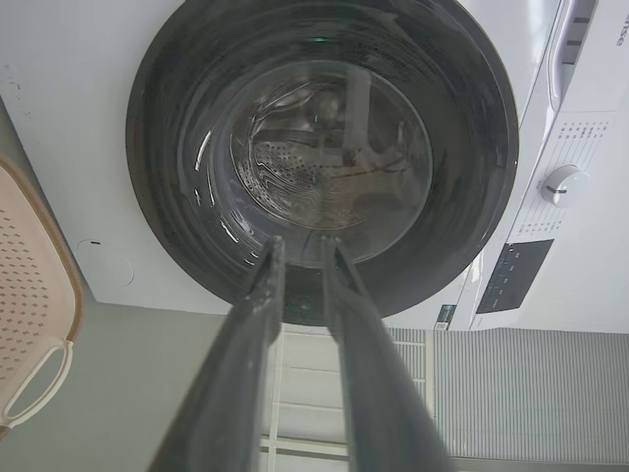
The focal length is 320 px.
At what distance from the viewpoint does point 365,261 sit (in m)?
0.505

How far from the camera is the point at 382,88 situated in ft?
1.147

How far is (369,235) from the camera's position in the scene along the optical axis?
0.506m

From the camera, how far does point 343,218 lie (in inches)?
20.68

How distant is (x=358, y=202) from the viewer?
19.46 inches

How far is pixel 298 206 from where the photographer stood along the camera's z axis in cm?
53.1
